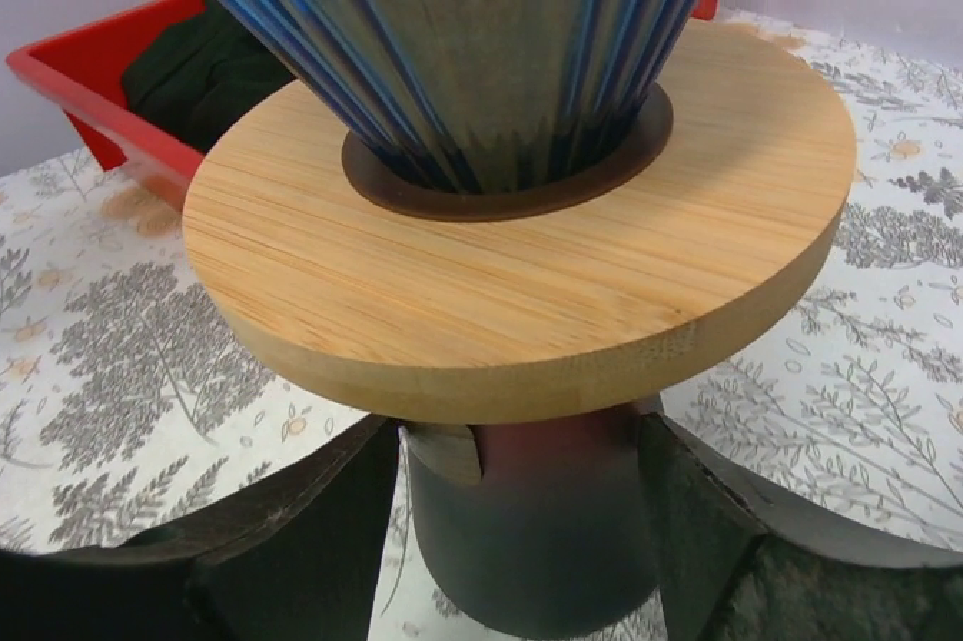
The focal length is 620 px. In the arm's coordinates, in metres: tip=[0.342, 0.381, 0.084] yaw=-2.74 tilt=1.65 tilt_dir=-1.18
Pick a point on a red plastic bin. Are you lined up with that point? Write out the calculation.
Red plastic bin: pixel (73, 89)
Spot straight below the gripper: (516, 426)
Offset right in the picture ≈ -0.246 m
Offset up in the picture ≈ 0.248 m
Picture right, in the arm's axes = (cos(yaw), sin(yaw)) = (cos(-2.74), sin(-2.74)) = (-0.920, -0.391)
Picture up, in the arm's axes = (-sin(yaw), cos(yaw)) = (0.391, -0.920)
Move = offset right × picture right + offset up × picture up = -0.246 × (-0.920, -0.391) + 0.248 × (0.391, -0.920) = (0.323, -0.132) m
Goal = tip + move = (0.342, 0.381) + (0.323, -0.132) = (0.665, 0.249) m
Length of the move = √(0.323² + (-0.132)²) = 0.349 m
Lined up (within 0.02 m)? 0.349 ≥ 0.02, so no
